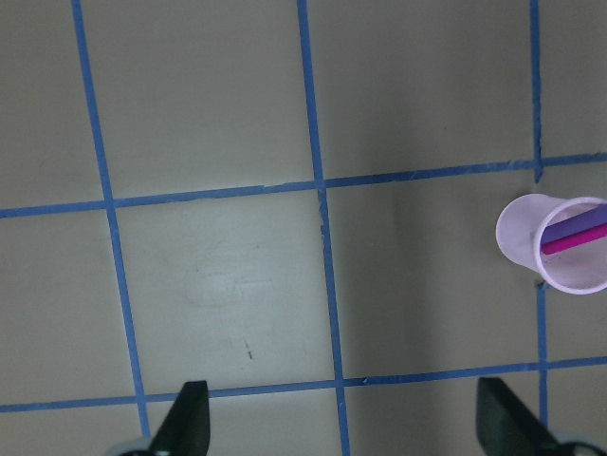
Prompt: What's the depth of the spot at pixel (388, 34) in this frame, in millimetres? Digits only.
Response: 467

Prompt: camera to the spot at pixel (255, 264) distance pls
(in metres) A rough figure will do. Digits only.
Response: 0.51

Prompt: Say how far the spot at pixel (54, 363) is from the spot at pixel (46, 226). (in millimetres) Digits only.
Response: 166

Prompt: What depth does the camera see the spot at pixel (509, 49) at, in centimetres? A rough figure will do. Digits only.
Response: 47

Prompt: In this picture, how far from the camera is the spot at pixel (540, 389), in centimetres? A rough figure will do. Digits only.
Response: 52

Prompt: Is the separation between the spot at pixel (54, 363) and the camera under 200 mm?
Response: no

